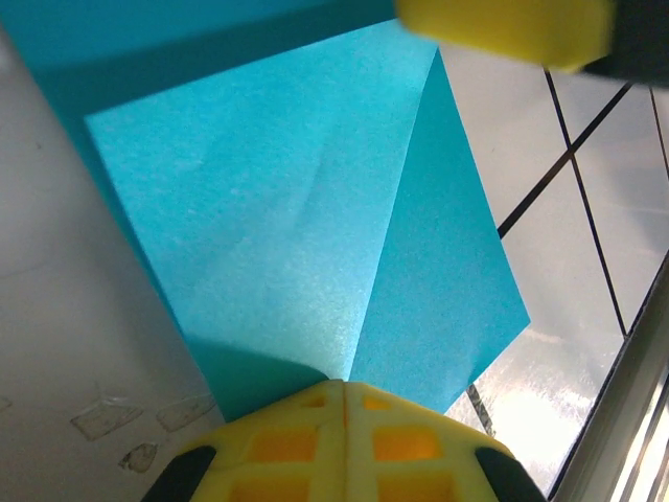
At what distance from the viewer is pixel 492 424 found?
0.134 meters

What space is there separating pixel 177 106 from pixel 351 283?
0.052 metres

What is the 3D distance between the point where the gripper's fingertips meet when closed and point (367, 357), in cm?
1.3

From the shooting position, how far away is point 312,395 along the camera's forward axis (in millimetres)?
83

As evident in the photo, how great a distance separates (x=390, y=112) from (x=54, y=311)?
0.082m

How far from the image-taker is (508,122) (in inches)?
5.44

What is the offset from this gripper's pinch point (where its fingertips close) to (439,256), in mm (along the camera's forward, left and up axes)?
(21, -28, 33)

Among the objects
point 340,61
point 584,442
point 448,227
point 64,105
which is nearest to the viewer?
point 64,105

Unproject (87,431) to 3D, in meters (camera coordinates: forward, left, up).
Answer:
(0.067, 0.040, -0.029)

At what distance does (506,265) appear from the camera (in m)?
0.133

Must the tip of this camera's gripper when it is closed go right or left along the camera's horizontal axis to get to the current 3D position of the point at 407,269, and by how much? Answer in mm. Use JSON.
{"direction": "right", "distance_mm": 18}

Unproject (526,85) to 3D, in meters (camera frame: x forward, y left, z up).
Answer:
(0.145, -0.069, 0.060)

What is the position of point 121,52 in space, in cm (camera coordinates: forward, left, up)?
(6.9, 3.6, 3.4)

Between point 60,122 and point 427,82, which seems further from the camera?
point 427,82

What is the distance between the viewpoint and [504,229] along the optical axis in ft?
0.450

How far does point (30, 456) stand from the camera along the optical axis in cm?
6.3

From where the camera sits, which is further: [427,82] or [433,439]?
[427,82]

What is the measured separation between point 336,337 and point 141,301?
0.138 feet

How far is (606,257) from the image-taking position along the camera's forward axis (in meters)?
0.185

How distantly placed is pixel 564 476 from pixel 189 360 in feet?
0.524

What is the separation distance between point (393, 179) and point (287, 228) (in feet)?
0.108

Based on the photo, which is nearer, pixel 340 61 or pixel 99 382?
pixel 99 382

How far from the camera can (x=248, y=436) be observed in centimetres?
6.8

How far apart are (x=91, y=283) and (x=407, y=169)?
0.076 m

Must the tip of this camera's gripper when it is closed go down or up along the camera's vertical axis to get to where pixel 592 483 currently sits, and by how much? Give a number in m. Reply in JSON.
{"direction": "down", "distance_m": 0.063}

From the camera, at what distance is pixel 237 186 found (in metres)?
0.081

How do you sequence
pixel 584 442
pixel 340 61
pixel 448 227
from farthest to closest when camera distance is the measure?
pixel 584 442 > pixel 448 227 > pixel 340 61
